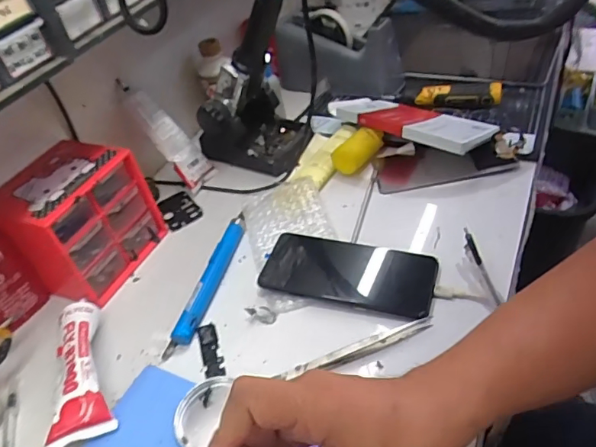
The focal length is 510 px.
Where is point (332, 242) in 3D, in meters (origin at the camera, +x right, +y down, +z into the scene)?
(0.036, 0.020, 0.532)

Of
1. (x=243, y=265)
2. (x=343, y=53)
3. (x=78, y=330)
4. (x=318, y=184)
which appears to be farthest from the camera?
(x=343, y=53)

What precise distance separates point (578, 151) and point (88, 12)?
4.116 feet

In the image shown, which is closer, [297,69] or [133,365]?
[133,365]

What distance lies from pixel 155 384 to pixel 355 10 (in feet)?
3.057

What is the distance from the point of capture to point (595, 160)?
1328mm

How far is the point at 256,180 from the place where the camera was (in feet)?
2.180

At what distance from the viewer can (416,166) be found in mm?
629

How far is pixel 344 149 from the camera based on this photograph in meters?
0.620

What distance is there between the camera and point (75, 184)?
0.506 meters

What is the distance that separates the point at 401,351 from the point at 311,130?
1.171 ft

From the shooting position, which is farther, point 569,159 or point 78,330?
point 569,159

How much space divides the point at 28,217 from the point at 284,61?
1.576 feet

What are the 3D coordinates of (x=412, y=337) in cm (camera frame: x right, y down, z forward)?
(10.2, 10.2, 44.7)

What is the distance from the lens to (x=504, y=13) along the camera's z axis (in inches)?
41.40

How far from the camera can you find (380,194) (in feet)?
1.949

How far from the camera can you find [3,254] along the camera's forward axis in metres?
0.510

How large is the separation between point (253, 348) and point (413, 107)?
1.370 feet

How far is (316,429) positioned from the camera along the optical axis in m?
0.256

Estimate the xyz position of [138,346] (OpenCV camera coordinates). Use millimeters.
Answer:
(-153, 118, 493)

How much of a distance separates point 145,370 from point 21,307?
173 millimetres

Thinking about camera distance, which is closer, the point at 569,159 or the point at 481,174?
the point at 481,174

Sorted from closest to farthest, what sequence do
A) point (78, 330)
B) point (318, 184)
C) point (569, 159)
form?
point (78, 330)
point (318, 184)
point (569, 159)
